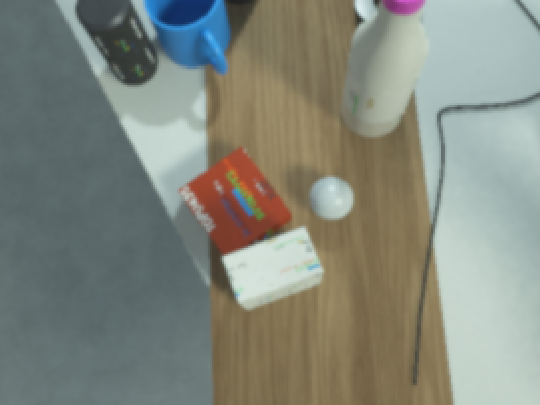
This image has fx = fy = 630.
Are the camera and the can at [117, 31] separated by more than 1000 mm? No.
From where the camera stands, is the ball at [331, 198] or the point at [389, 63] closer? That's the point at [389, 63].
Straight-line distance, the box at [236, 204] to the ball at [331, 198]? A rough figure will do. Around 89 mm.
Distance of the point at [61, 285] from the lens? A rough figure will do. Roughly 1452 mm.
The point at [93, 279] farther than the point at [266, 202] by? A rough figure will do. Depth difference is 842 mm.
